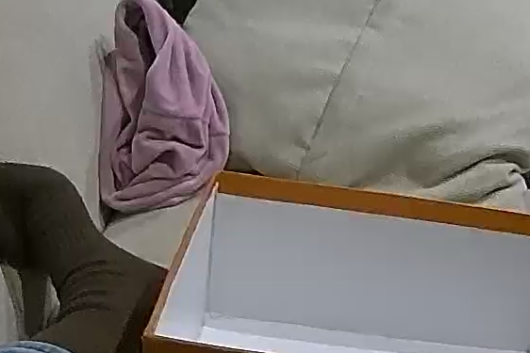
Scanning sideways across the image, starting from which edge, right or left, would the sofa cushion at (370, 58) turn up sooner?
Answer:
right
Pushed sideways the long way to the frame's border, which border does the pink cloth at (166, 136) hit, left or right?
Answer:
right
